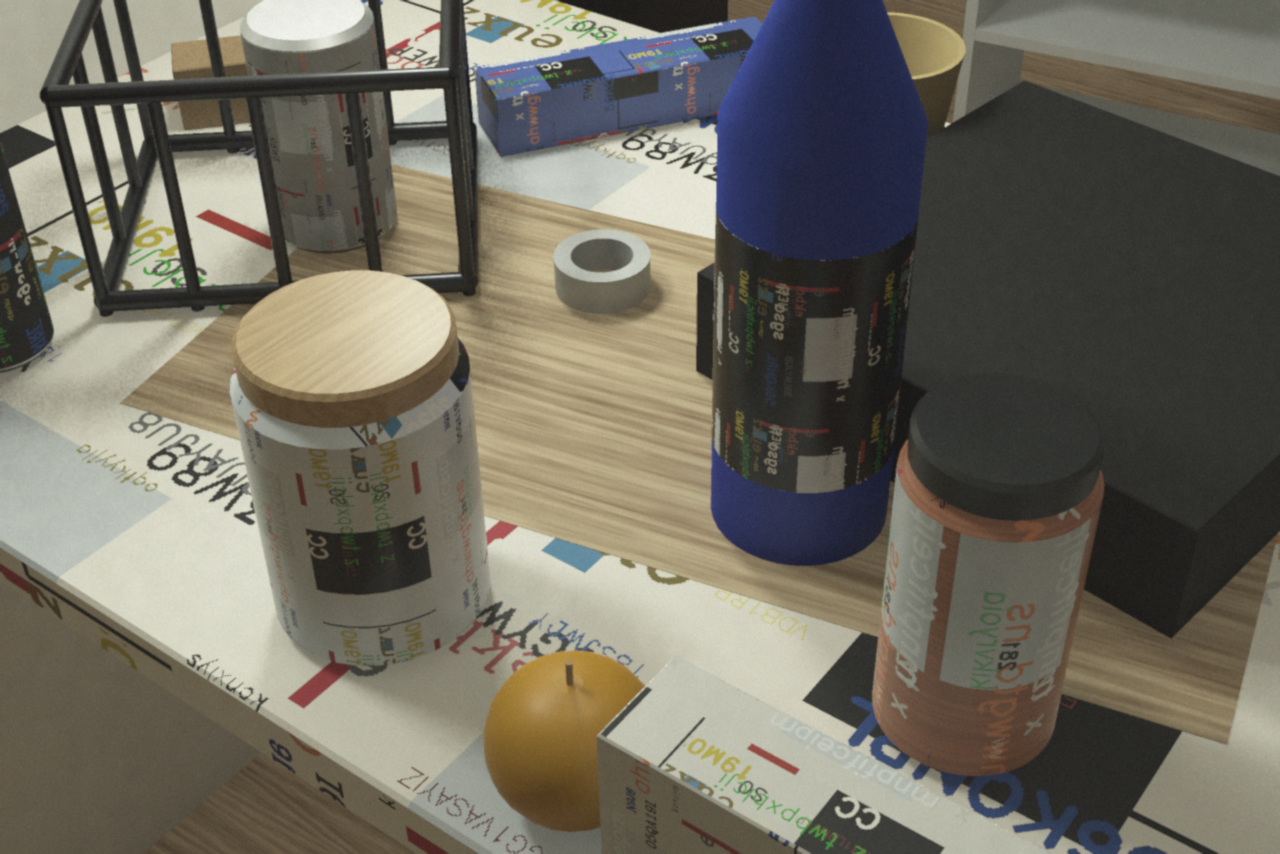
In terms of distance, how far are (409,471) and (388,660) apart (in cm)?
9.1

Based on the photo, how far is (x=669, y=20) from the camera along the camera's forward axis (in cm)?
160.8

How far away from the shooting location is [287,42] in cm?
80.5

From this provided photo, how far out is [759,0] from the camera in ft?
8.573

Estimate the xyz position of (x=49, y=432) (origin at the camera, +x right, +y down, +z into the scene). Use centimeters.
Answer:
(-27.2, 0.3, 76.6)

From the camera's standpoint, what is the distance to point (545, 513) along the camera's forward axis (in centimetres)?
71.7

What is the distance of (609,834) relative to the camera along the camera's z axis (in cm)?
53.4

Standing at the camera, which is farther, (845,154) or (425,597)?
(425,597)

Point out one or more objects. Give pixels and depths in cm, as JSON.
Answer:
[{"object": "can", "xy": [320, 120], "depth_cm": 82.9}]

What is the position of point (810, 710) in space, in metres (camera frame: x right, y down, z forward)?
(0.064, 0.107, 0.628)

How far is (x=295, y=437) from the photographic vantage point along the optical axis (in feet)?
1.889

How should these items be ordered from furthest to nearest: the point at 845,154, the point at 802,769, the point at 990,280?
the point at 990,280, the point at 845,154, the point at 802,769

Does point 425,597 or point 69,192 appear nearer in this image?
point 425,597

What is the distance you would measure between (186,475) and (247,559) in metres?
0.066

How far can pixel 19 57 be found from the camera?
0.983m

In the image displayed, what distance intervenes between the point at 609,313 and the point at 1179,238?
275mm

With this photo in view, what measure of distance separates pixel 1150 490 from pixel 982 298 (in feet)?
0.452

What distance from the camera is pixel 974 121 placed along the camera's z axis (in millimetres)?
866
